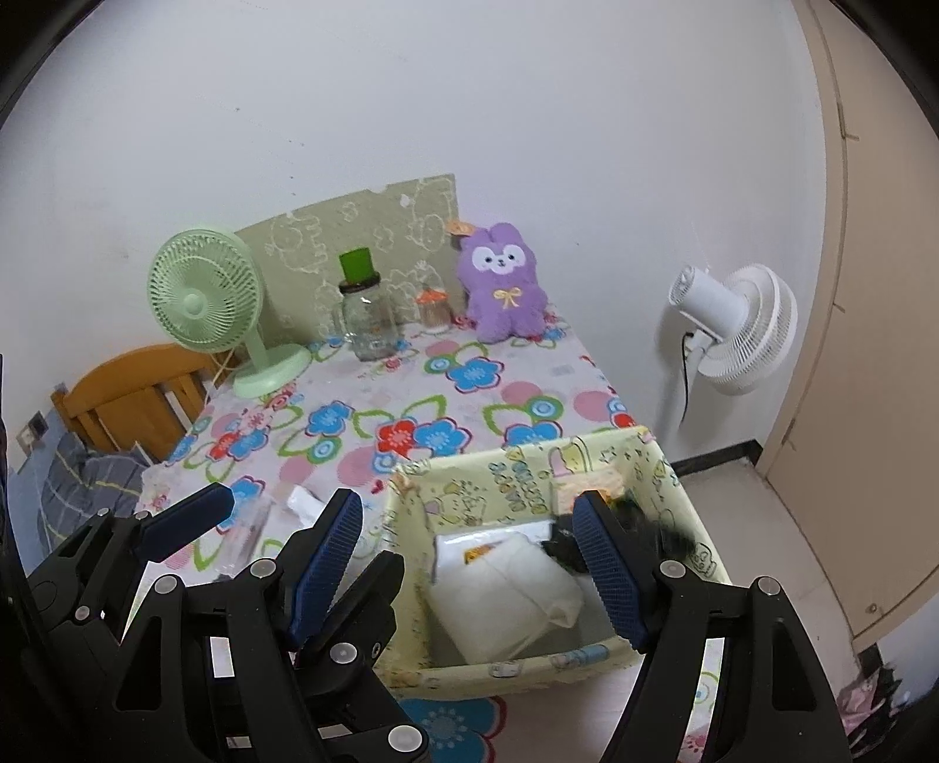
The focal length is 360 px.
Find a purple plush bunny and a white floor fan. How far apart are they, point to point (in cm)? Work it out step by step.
Purple plush bunny: pixel (497, 263), depth ~ 56.7 cm
White floor fan: pixel (745, 318), depth ~ 53.0 cm
Offset across the image ~ 48.8 cm
Depth offset = 56.7 - 53.0 = 3.7 cm
Straight-line distance = sqrt(offset across the image**2 + depth offset**2) = sqrt(48.8**2 + 3.7**2) = 48.9 cm
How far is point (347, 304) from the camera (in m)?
0.54
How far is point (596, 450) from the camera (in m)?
0.25
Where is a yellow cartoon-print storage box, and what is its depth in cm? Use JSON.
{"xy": [435, 496], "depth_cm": 26.6}
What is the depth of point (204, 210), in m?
0.51
